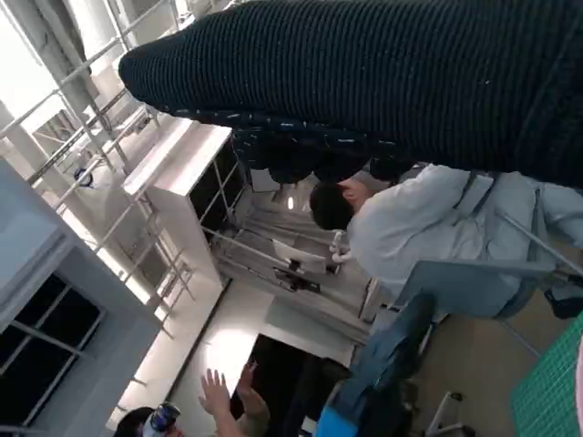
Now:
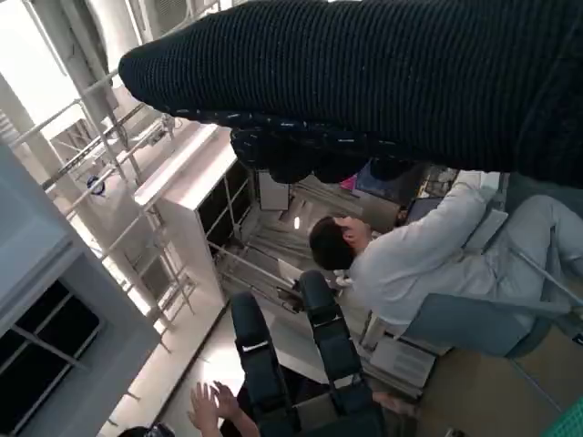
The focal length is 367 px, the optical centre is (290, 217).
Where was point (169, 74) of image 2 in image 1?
on the gripper
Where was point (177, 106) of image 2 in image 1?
on the gripper
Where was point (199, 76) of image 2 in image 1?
on the gripper
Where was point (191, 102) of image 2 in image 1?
on the gripper
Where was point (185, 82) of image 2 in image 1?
on the gripper
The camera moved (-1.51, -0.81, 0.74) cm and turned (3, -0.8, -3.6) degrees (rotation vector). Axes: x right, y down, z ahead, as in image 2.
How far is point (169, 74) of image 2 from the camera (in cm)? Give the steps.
In image 1: it moves with the camera, so can't triangulate
Depth ≈ 8.0 cm
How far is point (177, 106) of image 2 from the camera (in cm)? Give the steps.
In image 1: it moves with the camera, so can't triangulate
Depth ≈ 8.4 cm
